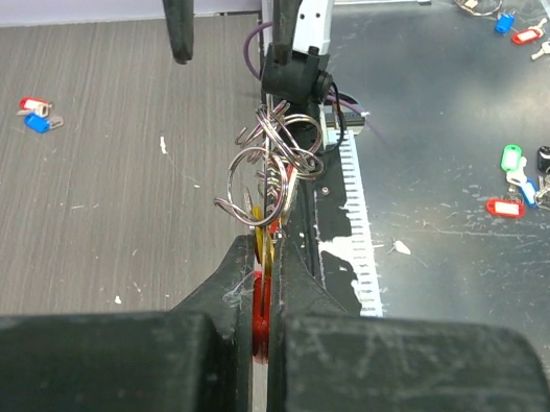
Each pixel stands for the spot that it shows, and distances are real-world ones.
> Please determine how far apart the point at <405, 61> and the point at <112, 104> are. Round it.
19 inches.
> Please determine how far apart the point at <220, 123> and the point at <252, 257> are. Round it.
21 inches.
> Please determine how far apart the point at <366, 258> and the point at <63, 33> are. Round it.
26 inches.
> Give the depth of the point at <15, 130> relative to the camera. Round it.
25 inches.
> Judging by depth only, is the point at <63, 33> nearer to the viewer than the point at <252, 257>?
No.
